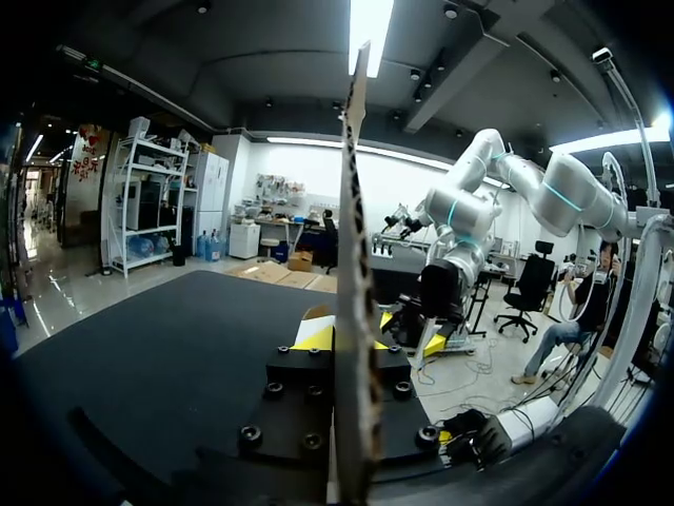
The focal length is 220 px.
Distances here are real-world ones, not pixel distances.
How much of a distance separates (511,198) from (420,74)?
4269 millimetres

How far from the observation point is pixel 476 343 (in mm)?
1808

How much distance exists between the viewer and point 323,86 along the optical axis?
11.174 feet

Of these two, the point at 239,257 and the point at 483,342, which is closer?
the point at 483,342

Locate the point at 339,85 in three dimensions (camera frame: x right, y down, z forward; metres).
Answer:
(0.008, -2.958, 3.308)

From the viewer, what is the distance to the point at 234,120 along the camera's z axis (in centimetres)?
426.0

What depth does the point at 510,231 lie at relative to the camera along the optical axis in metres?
4.59

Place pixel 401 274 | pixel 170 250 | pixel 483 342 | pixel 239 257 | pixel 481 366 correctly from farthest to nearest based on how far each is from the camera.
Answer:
pixel 239 257
pixel 170 250
pixel 483 342
pixel 481 366
pixel 401 274

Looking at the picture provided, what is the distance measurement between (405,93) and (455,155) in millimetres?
1927

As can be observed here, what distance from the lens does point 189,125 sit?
11.898 ft

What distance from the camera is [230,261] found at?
358.2cm

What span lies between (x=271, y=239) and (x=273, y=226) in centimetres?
45.3

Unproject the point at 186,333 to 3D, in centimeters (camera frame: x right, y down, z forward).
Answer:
(-30.4, 17.2, 34.4)

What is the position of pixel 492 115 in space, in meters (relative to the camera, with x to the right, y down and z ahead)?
(2.890, -2.489, 2.904)

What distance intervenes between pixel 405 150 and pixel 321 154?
6.250ft

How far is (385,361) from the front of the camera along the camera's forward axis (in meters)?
0.07

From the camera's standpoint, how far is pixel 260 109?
425.5cm

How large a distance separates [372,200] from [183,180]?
382.6 cm

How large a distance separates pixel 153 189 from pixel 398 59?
3.93 metres

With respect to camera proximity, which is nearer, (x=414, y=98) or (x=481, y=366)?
(x=481, y=366)

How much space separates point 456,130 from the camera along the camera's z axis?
13.384 feet

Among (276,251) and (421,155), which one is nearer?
(276,251)

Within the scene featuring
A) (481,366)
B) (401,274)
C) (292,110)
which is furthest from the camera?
(292,110)
